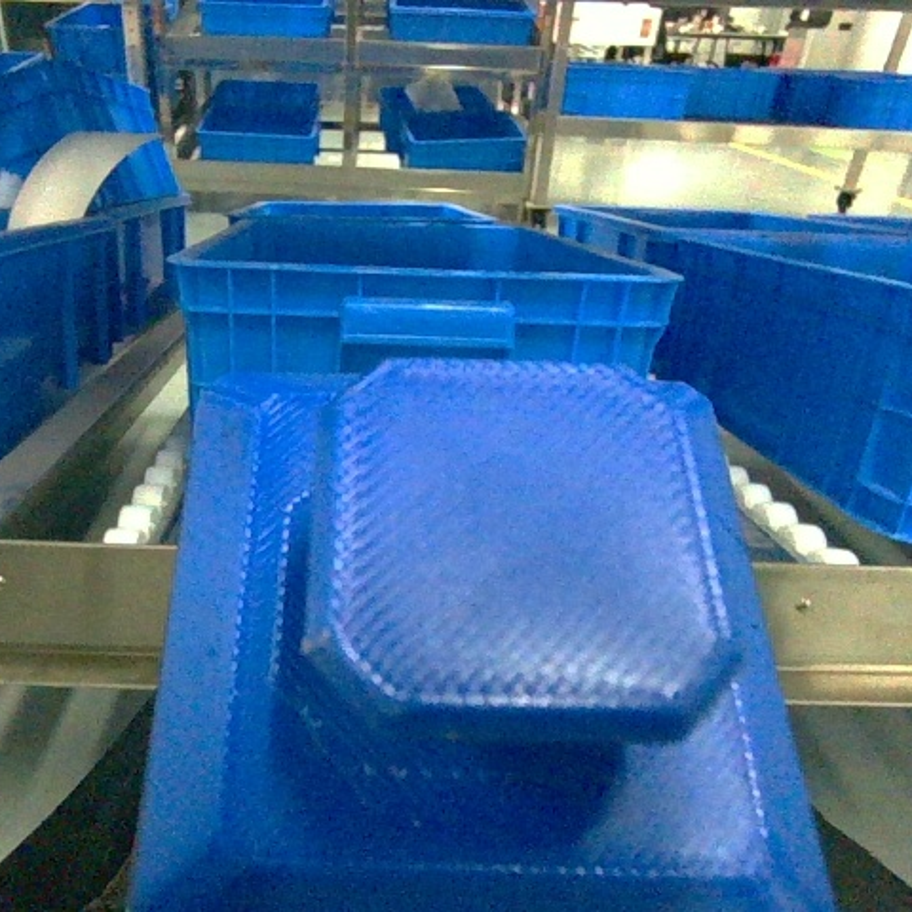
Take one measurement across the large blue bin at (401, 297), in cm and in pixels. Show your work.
Actual size ≈ 30.0 cm
Edges: (184, 312), (677, 279)
Apparent size = sqrt((677 - 184)^2 + (312 - 279)^2) = 494 px
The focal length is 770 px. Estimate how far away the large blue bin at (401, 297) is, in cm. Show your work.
Depth = focal length * actual size / apparent size = 770 * 30.0 / 494 = 46.8 cm
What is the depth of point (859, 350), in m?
0.54
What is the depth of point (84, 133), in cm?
82.1
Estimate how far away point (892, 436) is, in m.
0.51
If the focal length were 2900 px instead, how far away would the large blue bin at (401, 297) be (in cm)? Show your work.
Depth = focal length * actual size / apparent size = 2900 * 30.0 / 494 = 176.1 cm
